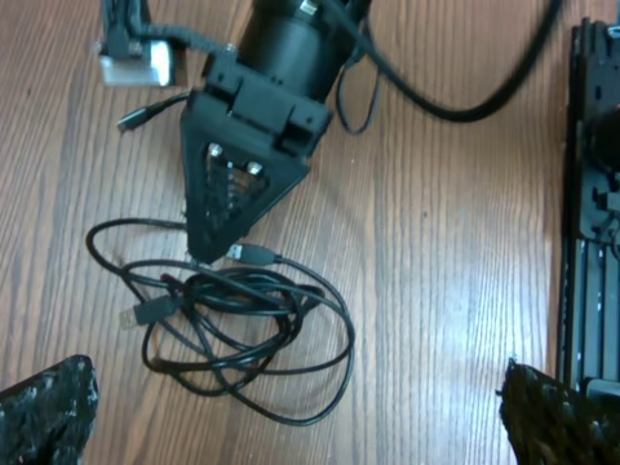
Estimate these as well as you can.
What's the difference between how far the spot at (61, 36) is and how far the spot at (287, 163) is from the camera in meters? A rough figure will do. Answer in a sentence. It's 0.17 m farther away.
Need the closer of the spot at (389, 367) and the spot at (247, 40) to the camera. Tell me briefly. The spot at (247, 40), by the look of it.
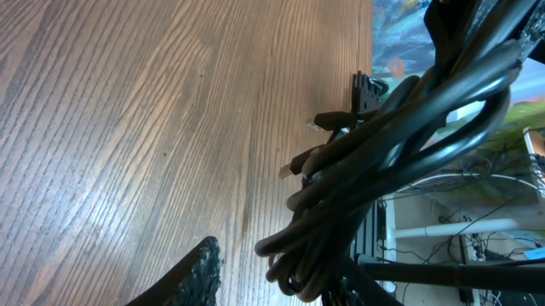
What's the difference between how far the spot at (237, 260) is and how far the spot at (345, 209) is from the camera in meters? A rough figure will do. Answer in a sentence. It's 0.28 m farther away.
Need the closer of the spot at (76, 195) and the spot at (185, 280) to the camera. Tell me briefly. The spot at (185, 280), by the look of it.
